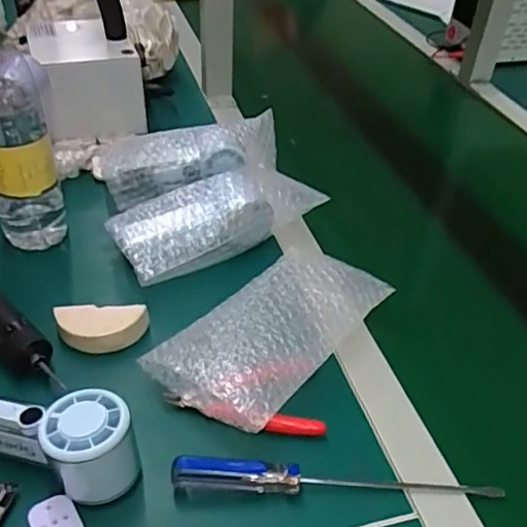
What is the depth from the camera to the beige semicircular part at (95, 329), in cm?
50.9
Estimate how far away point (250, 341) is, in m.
0.484
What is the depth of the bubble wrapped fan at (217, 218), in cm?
60.1
